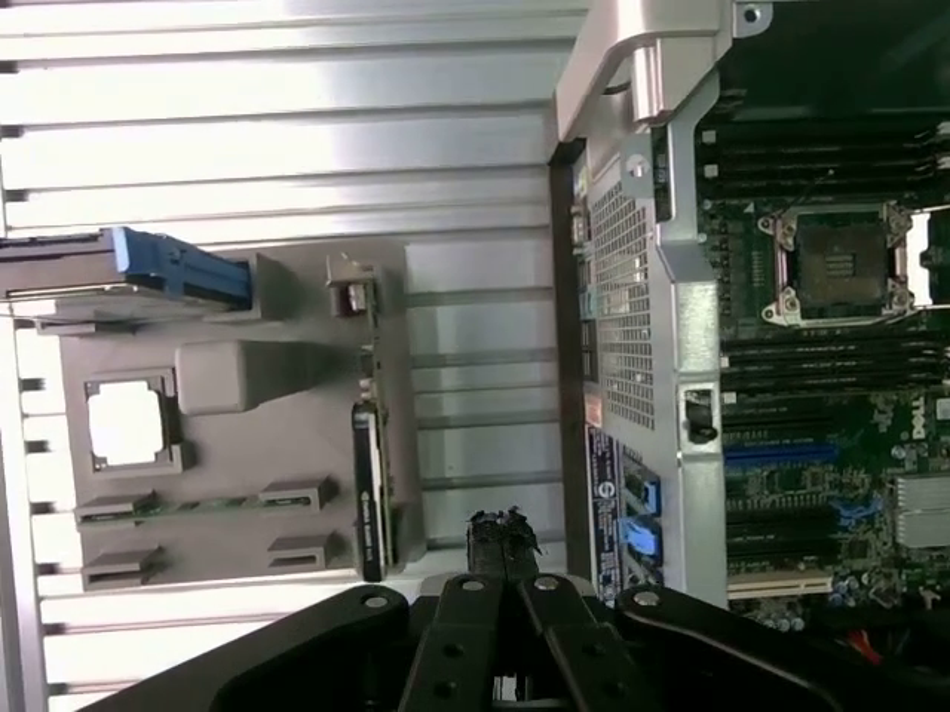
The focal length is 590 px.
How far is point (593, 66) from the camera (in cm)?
24.3
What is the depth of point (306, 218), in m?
0.372
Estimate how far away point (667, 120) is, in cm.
22.2
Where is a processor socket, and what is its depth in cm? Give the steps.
Location: (839, 252)
Opposite edges: (776, 268), (906, 263)
Apparent span = sqrt((906 - 776)^2 + (268 - 263)^2) = 130 px
Actual span ≈ 8.2 cm
Distance from the camera = focal length * actual span / apparent span = 590 * 8.2 / 130 = 37.2 cm
